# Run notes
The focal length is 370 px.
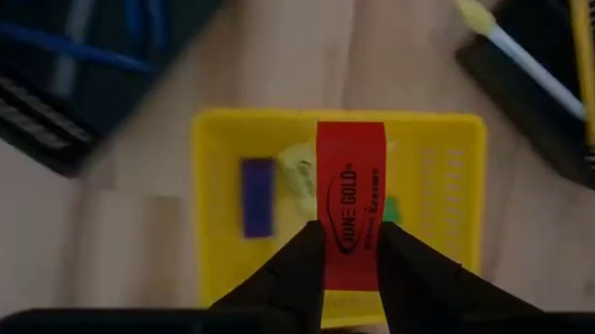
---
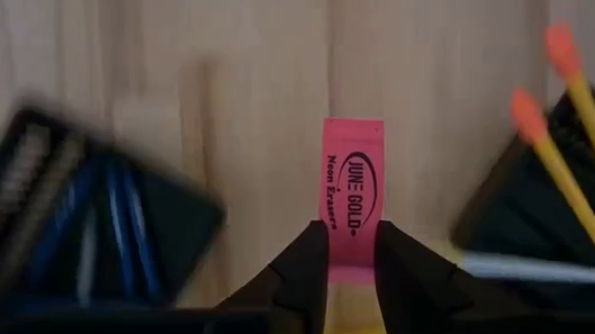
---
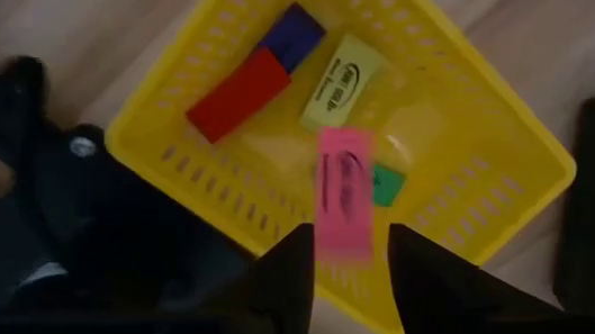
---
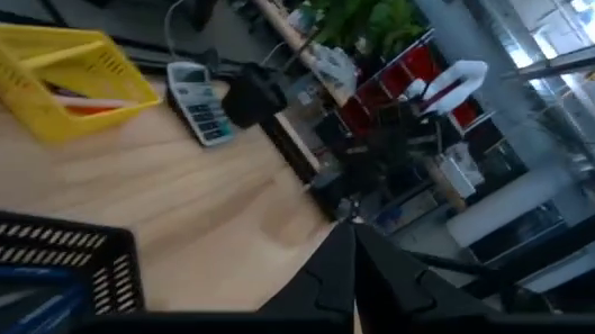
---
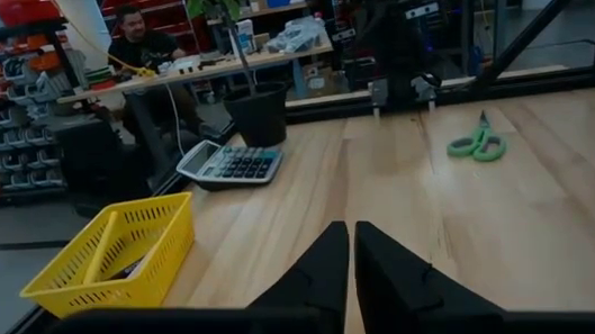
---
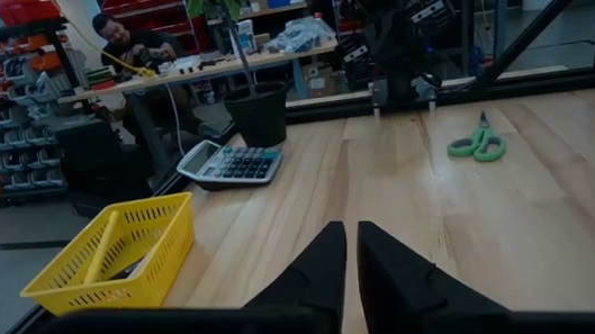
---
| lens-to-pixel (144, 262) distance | 0.331 m. |
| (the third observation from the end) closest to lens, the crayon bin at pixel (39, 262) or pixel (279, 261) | The crayon bin at pixel (39, 262). |
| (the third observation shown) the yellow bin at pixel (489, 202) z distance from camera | 0.170 m. |
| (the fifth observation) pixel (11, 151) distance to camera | 2.853 m. |
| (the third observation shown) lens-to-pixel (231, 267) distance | 0.203 m. |
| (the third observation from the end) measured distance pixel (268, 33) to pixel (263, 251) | 4.193 m. |
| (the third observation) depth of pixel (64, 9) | 0.176 m. |
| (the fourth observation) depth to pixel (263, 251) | 0.567 m. |
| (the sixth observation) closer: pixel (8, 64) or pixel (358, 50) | Pixel (358, 50). |
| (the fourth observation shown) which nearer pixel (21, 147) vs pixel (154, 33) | Pixel (21, 147). |
